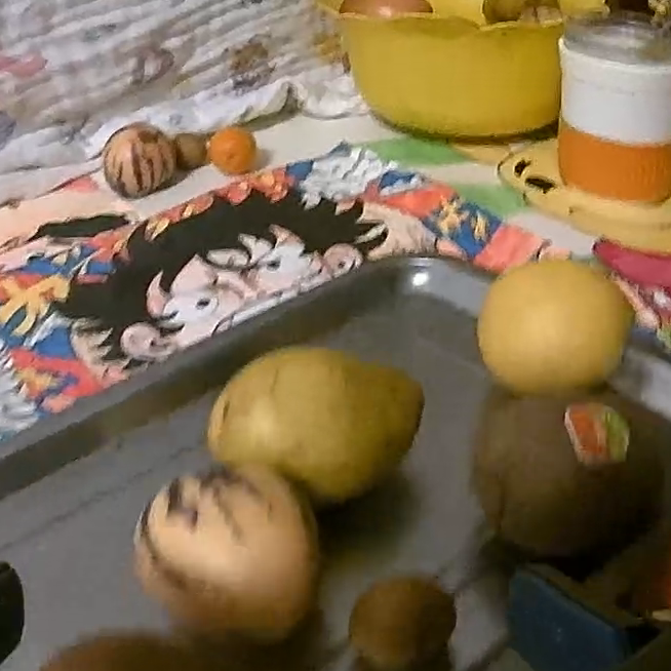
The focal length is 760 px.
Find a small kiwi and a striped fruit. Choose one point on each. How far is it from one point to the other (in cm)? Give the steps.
Small kiwi: pixel (403, 624), depth ≈ 19.7 cm
Striped fruit: pixel (226, 554), depth ≈ 20.0 cm
Offset across the image ≈ 5.2 cm
Depth offset = 20.0 - 19.7 = 0.3 cm
Total distance = sqrt(offset across the image^2 + depth offset^2) = sqrt(5.2^2 + 0.3^2) = 5.2 cm
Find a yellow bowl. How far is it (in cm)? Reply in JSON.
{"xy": [449, 70], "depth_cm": 45.3}
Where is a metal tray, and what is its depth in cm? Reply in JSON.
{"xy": [75, 485], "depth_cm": 28.8}
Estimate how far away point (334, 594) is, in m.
0.235
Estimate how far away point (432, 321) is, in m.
0.350
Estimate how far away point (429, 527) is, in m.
0.252
